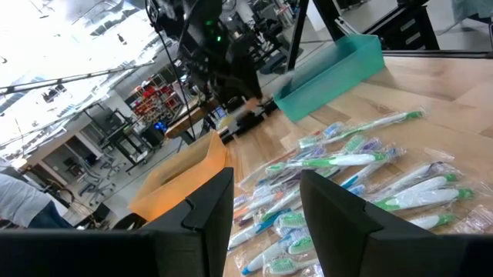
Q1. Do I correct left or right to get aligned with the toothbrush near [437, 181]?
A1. Right.

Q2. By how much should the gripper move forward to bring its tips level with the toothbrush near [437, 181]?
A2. Approximately 4.8 in.

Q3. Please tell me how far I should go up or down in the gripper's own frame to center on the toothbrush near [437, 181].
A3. Down by 2.7 in.

